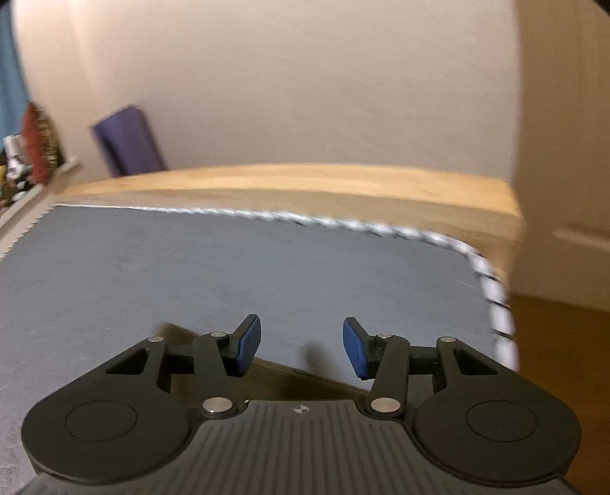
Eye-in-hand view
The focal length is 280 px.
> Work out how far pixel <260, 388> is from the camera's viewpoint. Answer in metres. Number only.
0.175
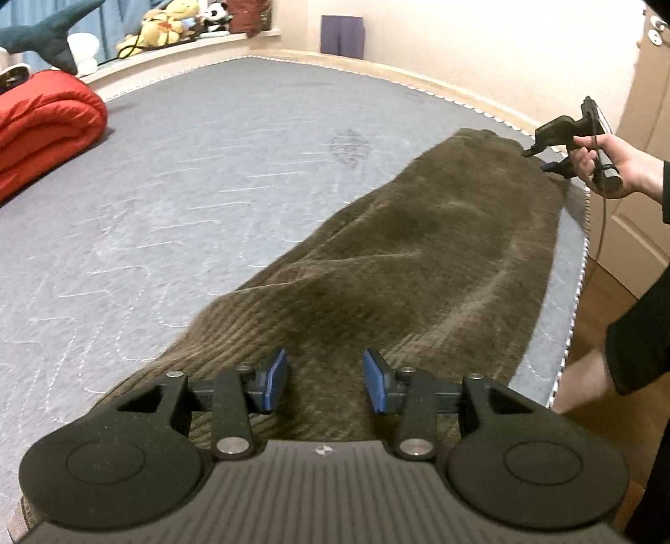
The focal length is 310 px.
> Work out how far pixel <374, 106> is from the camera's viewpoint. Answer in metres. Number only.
0.662
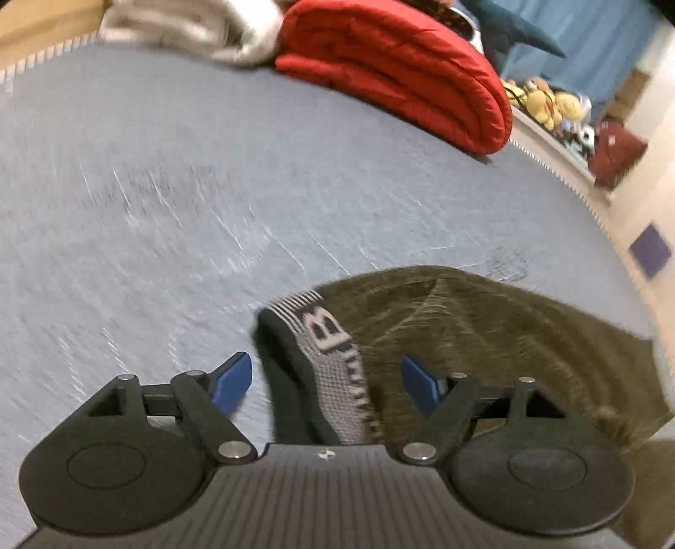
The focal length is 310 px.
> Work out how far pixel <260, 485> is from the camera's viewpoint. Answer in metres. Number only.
0.049
